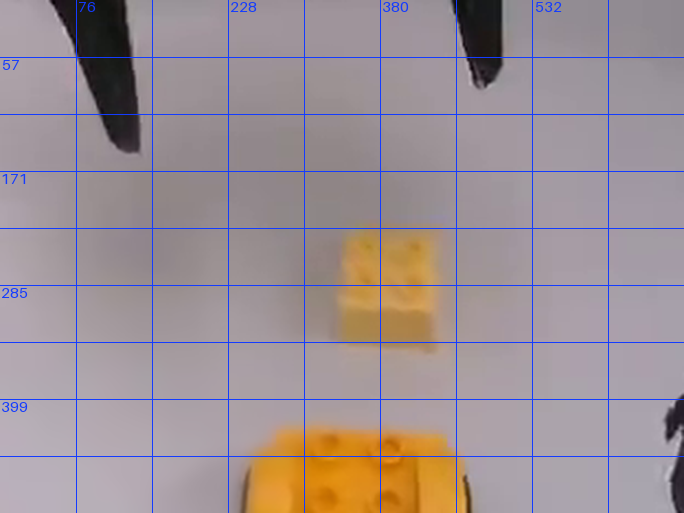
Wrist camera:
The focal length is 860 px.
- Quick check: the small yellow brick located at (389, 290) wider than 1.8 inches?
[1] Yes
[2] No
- [2]
